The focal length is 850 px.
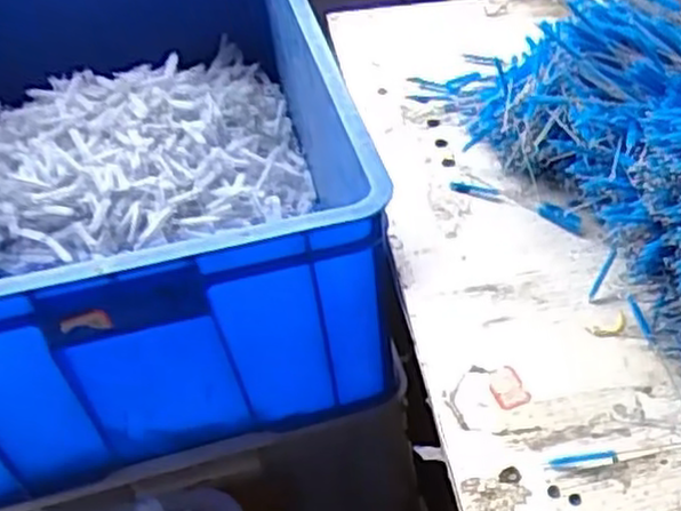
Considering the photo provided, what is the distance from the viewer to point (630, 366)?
0.577 m

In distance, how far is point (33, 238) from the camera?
0.975 metres

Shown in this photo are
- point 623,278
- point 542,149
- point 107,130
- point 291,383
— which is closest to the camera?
point 623,278

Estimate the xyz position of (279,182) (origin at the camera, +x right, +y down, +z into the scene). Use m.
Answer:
(-0.064, -0.080, 1.030)

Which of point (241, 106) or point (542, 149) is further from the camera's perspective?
point (241, 106)

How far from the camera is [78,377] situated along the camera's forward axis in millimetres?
695

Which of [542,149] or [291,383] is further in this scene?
[291,383]

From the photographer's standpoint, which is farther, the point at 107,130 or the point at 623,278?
the point at 107,130

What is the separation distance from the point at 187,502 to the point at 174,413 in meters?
0.081

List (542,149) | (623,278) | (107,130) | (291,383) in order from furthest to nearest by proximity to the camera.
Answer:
(107,130)
(291,383)
(542,149)
(623,278)

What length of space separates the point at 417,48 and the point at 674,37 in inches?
13.00

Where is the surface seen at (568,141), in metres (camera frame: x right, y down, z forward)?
(0.183, -0.091, 0.675)

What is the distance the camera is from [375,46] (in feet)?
3.218

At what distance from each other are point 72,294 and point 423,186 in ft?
0.956

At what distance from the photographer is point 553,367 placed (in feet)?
1.915

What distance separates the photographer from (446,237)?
0.695 metres

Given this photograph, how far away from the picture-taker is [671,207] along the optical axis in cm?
55.9

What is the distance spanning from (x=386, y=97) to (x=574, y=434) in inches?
16.78

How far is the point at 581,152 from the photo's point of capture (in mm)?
663

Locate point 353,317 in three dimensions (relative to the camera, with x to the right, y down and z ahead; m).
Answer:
(0.013, 0.054, 0.737)

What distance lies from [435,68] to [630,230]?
1.290 feet

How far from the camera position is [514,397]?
1.865 feet

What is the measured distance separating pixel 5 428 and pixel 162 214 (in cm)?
30.9
